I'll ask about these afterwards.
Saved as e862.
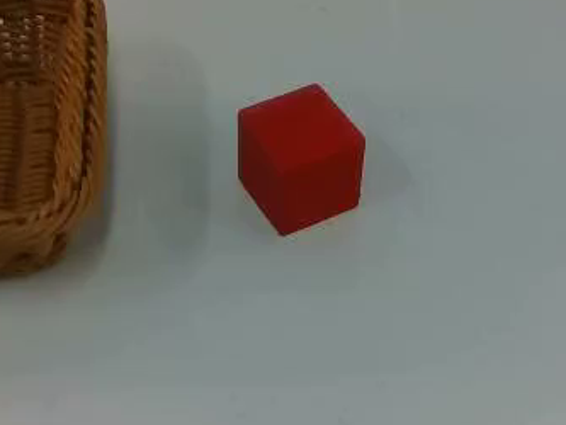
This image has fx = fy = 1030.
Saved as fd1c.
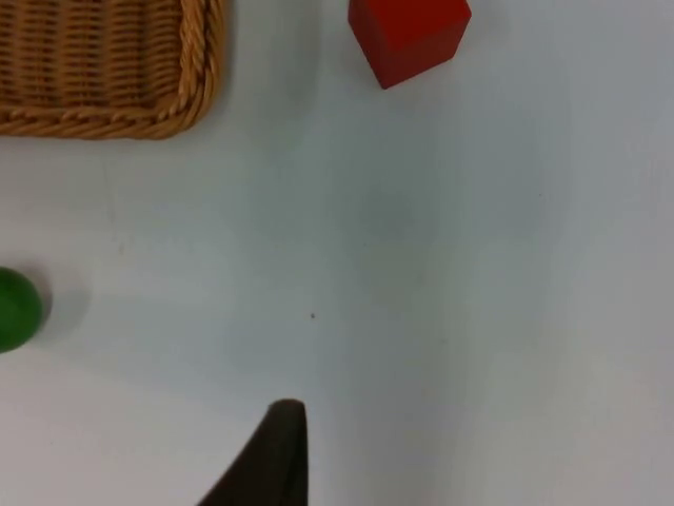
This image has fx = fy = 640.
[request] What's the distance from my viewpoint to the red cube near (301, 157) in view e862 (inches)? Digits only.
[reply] 19.6
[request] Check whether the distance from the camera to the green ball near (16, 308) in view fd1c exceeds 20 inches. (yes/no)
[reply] no
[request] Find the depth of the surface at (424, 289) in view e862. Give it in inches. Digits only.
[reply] 19.8
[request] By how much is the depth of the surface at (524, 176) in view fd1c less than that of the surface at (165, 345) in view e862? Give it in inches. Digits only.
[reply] 4.1
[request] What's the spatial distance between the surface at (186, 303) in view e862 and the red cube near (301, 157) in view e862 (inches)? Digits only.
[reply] 3.5
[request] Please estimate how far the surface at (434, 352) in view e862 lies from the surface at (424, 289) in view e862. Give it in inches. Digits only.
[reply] 1.5
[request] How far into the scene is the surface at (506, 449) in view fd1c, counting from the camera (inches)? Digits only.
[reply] 13.5
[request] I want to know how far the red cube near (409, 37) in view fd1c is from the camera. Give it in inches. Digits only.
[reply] 13.1
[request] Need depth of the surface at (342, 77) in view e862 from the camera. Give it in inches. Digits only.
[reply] 24.3
